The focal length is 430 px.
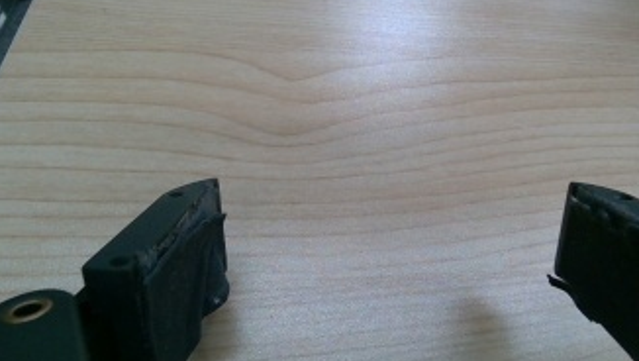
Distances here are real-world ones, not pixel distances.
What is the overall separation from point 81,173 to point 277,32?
94mm

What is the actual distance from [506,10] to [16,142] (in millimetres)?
214

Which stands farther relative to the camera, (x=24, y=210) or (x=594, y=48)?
(x=594, y=48)

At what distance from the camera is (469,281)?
0.414ft

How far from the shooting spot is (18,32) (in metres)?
0.167

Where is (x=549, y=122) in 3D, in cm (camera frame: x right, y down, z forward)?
(9.5, -2.4, 16.9)

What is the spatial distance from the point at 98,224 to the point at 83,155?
2.6 cm

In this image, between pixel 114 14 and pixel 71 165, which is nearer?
pixel 71 165

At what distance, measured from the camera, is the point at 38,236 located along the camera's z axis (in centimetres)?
12.3

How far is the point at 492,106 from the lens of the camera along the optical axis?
0.558 ft

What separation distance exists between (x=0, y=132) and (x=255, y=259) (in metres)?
0.092

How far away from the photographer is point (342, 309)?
0.118m

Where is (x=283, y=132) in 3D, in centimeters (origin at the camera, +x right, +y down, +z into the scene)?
(-1.2, -1.7, 15.2)

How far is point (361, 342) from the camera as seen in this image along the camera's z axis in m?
0.113

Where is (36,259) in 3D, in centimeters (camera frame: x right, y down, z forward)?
(-7.6, 2.2, 11.9)

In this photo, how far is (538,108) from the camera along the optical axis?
17.2 cm

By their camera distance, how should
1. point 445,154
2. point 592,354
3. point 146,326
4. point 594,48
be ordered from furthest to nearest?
1. point 594,48
2. point 445,154
3. point 592,354
4. point 146,326

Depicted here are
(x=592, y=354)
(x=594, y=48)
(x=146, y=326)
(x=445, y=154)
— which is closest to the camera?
(x=146, y=326)

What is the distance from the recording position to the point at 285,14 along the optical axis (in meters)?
0.189

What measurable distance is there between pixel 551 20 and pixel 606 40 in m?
0.029

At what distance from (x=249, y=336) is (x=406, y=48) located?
0.444 ft

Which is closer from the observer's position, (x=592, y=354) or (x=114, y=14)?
(x=592, y=354)

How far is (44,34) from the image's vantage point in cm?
16.8
